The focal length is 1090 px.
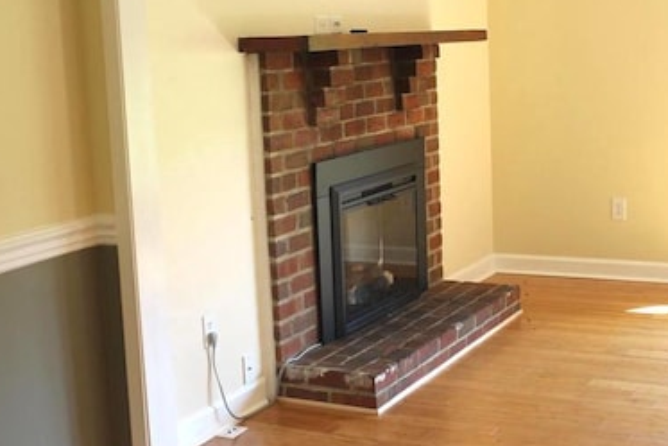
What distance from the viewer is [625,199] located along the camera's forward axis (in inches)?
234

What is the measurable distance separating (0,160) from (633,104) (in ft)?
12.7

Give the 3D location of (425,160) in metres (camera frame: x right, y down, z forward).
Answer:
(0.45, -0.31, 5.33)

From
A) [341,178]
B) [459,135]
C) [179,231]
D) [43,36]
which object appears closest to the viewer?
[43,36]

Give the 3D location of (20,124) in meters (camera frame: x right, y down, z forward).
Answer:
(-0.87, -0.27, 3.02)

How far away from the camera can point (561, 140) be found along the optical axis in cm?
606

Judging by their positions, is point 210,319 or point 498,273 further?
point 498,273

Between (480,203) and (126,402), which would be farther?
(480,203)

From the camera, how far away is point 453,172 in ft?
19.0

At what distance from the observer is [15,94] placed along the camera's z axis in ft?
9.84

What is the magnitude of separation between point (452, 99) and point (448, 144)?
25 cm

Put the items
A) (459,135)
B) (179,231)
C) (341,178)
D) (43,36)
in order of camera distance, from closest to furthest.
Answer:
(43,36), (179,231), (341,178), (459,135)

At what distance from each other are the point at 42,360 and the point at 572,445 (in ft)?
5.72

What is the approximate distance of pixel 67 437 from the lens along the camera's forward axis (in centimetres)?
323

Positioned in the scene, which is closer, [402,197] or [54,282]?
[54,282]

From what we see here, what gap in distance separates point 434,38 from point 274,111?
3.53 ft

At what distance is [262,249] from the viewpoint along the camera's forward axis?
411cm

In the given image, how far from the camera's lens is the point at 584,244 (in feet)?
20.0

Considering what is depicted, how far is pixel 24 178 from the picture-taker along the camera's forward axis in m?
3.04

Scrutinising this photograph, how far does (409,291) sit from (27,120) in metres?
2.51

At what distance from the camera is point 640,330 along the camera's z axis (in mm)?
4978

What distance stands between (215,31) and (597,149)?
2855 millimetres

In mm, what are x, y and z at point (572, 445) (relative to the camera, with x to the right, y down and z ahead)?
(791, 738, 3630)
